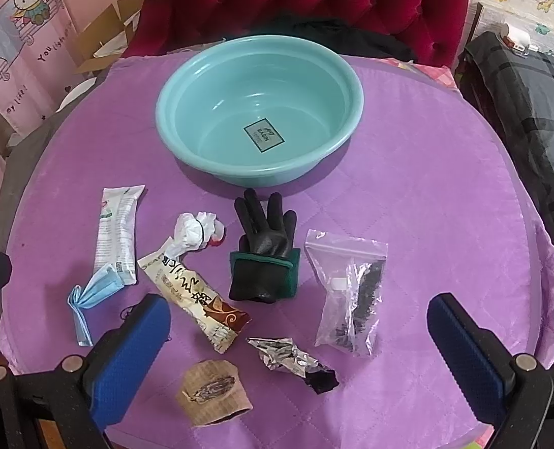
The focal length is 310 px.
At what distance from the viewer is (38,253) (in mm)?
385

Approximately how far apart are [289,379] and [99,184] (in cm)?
38.9

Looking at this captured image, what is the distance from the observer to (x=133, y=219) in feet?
1.310

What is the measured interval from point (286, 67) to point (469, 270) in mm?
402

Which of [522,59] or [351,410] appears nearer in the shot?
[351,410]

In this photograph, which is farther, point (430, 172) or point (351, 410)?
point (430, 172)

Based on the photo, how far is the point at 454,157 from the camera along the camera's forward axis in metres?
0.414

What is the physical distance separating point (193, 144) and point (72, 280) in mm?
266

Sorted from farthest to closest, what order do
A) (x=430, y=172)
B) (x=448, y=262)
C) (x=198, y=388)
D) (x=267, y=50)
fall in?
(x=267, y=50), (x=430, y=172), (x=448, y=262), (x=198, y=388)

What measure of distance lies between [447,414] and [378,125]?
422 mm

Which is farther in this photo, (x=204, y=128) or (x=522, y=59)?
(x=522, y=59)

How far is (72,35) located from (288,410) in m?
1.773

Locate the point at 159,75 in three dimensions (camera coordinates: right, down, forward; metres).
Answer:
(-0.235, -0.286, 0.534)

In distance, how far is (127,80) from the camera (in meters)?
0.532

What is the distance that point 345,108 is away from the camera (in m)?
0.381

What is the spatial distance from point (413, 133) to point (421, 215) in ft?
0.482

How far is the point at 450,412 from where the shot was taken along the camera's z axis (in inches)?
10.72

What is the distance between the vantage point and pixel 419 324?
1.054 feet

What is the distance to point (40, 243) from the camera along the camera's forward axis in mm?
392

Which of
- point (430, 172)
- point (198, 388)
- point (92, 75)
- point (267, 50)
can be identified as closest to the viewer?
point (198, 388)

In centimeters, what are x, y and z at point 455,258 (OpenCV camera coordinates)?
(22.4, 4.7, 34.9)

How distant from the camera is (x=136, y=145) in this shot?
0.461 metres

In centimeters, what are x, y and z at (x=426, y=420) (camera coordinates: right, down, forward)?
(16.3, 22.7, 27.3)
